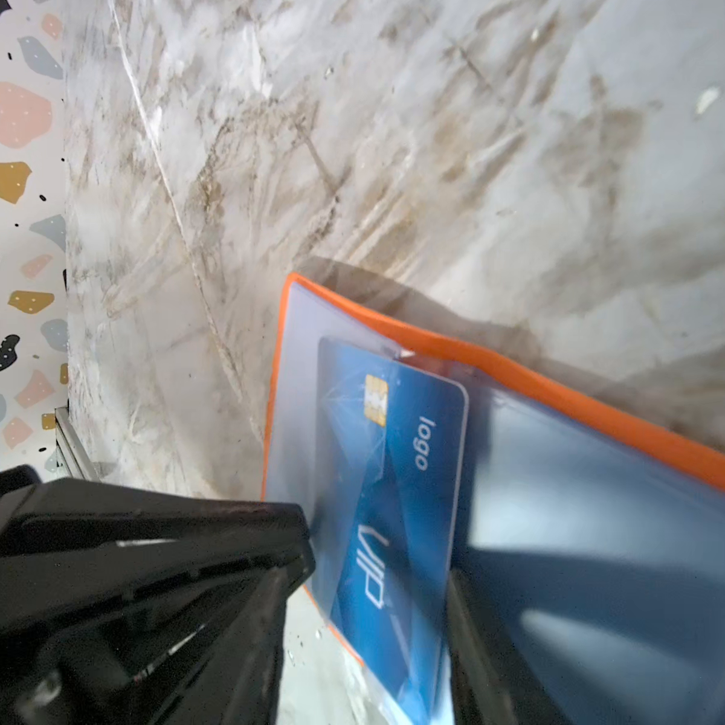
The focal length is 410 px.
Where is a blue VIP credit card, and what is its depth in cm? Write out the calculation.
Position in the image: (397, 502)
Edges: (365, 664), (395, 361)
Size in pixels = sqrt((395 - 365)^2 + (664 - 361)^2) = 304 px
Physical size: about 8.2 cm
Distance = focal length * physical size / size in pixels = 410 * 8.2 / 304 = 11.1 cm
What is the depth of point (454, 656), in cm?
8.4
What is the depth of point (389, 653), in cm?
10.8
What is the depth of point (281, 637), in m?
0.089
